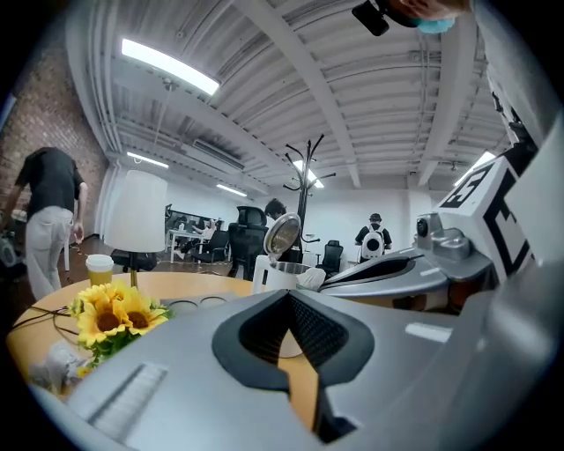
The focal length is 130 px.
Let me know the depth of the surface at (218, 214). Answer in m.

4.675 m

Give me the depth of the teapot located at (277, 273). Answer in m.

0.284 m

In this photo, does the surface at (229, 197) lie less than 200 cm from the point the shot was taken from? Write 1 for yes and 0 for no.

0

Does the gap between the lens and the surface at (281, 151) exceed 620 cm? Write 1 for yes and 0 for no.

0

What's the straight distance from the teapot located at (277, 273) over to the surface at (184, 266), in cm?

337.6 cm

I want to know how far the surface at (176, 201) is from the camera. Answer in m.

3.715 m

